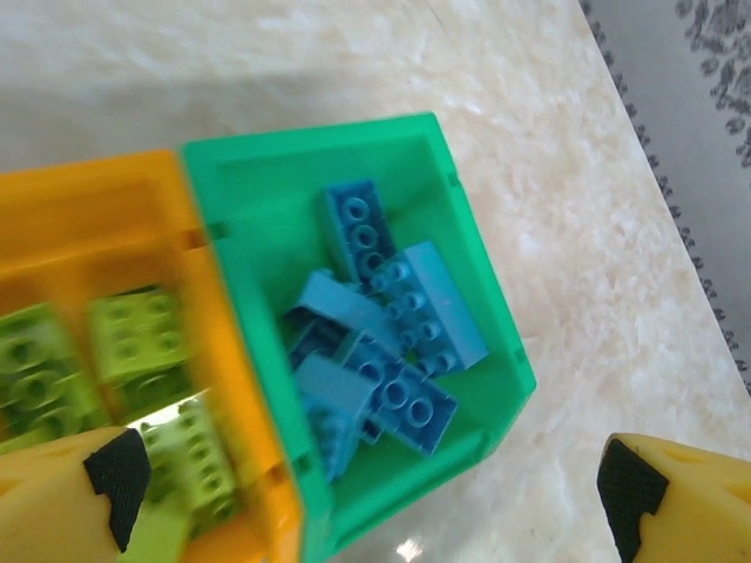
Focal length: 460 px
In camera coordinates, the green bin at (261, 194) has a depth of twenty-two centimetres.
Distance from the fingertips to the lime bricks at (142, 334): thirteen centimetres.
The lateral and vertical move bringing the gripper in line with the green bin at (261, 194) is five centimetres left and one centimetre up.
